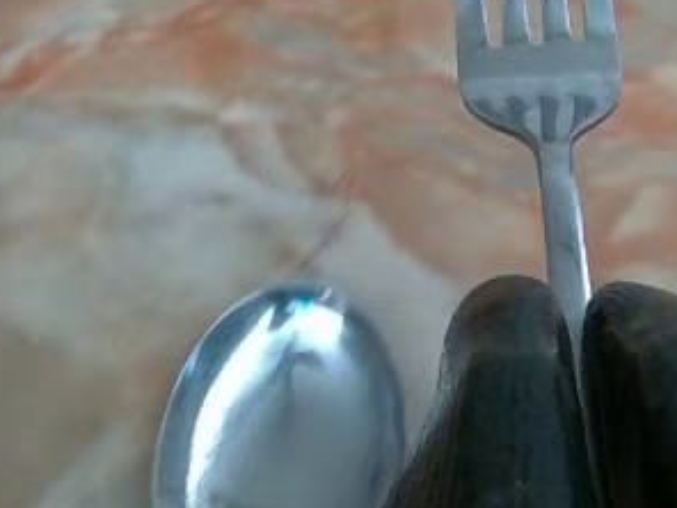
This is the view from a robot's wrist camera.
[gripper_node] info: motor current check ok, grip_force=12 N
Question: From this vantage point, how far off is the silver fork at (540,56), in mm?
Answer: 137 mm

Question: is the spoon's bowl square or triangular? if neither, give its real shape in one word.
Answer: oval

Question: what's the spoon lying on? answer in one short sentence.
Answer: the spoon is on a marbled surface.

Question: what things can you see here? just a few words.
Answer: a fork, a spoon, dark gripper fingers, marbled surface

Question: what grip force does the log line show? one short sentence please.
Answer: the log shows a grip force of 12 N.

